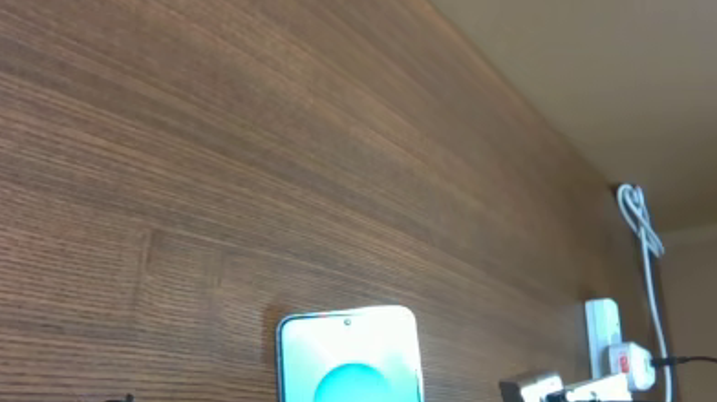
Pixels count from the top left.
I want to know how far pixel (132, 200) is from the camera.
264 millimetres
Report the depth value at pixel (688, 251).
976 millimetres
What depth does the camera see pixel (441, 275) at?
435 millimetres
distance camera pixel (127, 37)
284 millimetres
Depth check: which is nearer the camera, pixel (238, 249) or pixel (267, 88)?
Pixel (238, 249)
Calculate the distance from pixel (295, 105) to pixel (688, 251).
883 millimetres
Tell me the distance from the camera to pixel (295, 105).
359 millimetres
